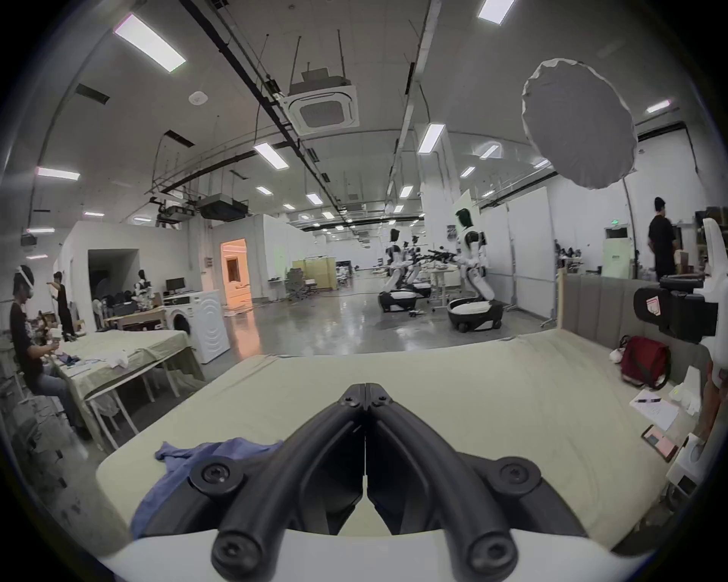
Q: Determine the distance from pixel (296, 285) to pixel (205, 180). (Unit: feet)
A: 17.0 feet
Q: Please identify which of pixel (296, 285) and pixel (425, 279) is nearest the camera.
A: Pixel (425, 279)
Q: What's the z-distance of pixel (436, 333) from the camera? (Unit: feet)
A: 8.7 feet
Q: Please verify whether the lens is less than 23 feet from pixel (421, 296).
A: Yes
Q: Is pixel (359, 191) nearer to the camera than pixel (205, 180), or the other way round?
A: Pixel (205, 180)
